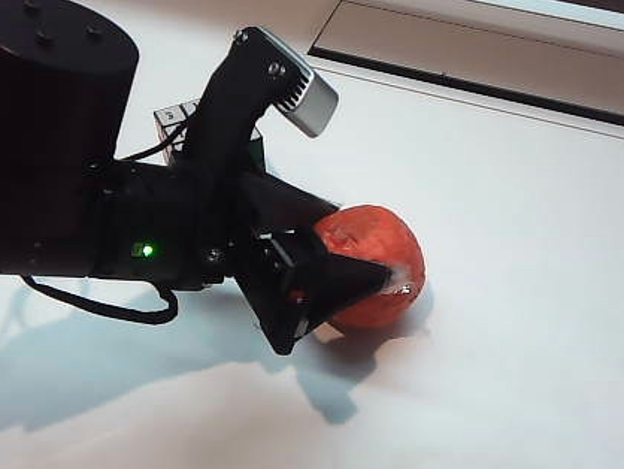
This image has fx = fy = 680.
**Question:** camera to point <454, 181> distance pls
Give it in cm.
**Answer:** approx. 50 cm

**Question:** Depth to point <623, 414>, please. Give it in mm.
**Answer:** approx. 381 mm

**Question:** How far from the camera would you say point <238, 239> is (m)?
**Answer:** approx. 0.32 m

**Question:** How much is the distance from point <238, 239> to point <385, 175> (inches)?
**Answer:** approx. 8 in

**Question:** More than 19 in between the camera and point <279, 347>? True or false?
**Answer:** false

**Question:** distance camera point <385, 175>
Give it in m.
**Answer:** approx. 0.51 m

